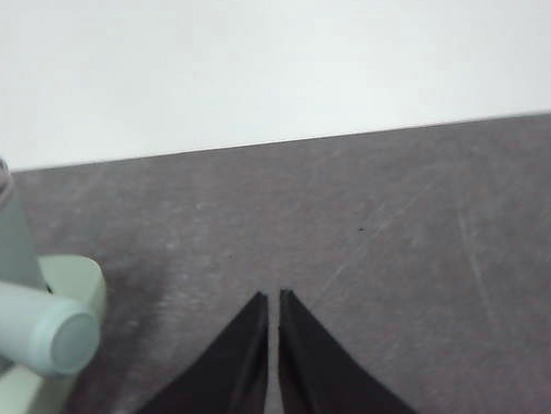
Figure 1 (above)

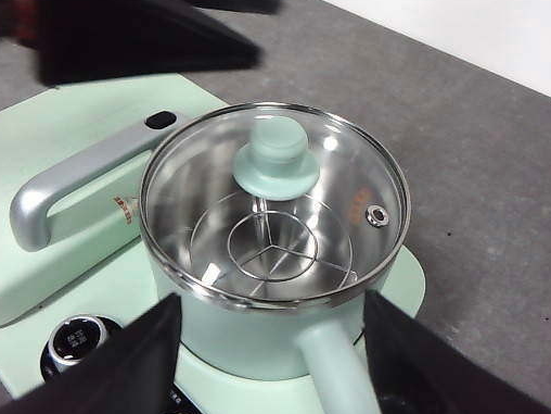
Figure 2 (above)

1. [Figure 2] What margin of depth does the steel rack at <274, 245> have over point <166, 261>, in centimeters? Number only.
7.1
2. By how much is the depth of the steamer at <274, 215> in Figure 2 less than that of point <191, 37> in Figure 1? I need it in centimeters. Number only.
33.3
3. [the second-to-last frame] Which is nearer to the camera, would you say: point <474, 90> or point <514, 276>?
point <514, 276>
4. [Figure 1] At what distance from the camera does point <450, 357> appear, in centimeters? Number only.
31.3
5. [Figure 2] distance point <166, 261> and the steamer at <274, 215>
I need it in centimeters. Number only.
9.7
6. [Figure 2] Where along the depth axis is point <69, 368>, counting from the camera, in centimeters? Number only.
8.6
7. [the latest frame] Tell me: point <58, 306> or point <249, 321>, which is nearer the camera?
point <249, 321>
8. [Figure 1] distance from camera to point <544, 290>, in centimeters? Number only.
36.0
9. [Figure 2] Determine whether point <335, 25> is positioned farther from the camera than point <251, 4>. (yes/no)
Yes.
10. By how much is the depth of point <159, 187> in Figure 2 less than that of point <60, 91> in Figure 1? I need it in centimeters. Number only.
39.7
